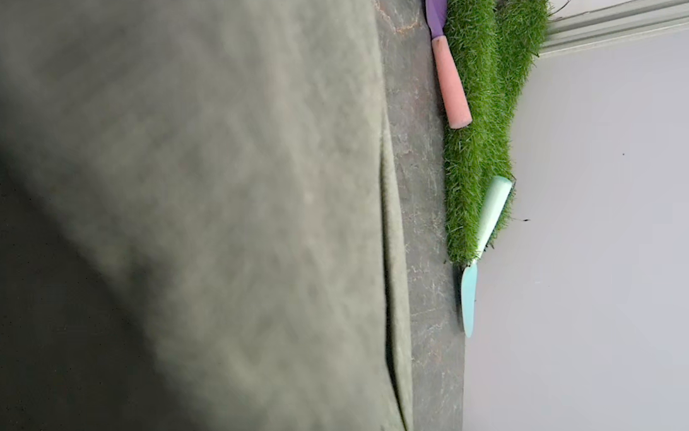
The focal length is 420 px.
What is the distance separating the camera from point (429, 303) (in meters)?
0.484

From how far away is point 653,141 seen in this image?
1.957 ft

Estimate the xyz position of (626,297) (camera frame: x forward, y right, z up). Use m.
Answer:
(0.583, 0.361, -0.098)

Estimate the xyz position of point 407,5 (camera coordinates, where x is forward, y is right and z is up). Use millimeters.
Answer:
(447, 66, 210)

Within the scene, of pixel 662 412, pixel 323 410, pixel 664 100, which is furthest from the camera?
pixel 664 100

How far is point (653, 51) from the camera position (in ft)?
2.011

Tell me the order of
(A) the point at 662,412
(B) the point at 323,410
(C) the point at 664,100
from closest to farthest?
(B) the point at 323,410 < (A) the point at 662,412 < (C) the point at 664,100

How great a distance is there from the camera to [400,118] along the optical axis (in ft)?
1.399

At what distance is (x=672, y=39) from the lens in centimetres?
60.4

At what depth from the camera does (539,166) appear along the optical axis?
662 mm

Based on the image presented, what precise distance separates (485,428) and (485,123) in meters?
0.406

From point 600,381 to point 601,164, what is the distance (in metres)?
0.272

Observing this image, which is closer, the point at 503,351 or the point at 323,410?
the point at 323,410

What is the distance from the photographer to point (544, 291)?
629 mm

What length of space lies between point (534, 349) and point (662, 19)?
0.458 metres

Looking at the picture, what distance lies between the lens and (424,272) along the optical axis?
472mm

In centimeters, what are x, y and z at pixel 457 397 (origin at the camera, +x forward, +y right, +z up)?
(56.2, 14.0, -21.4)

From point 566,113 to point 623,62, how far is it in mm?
95

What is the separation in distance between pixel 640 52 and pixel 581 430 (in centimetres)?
49.0

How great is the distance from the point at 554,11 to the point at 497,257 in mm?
353

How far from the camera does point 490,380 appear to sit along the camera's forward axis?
0.643 metres
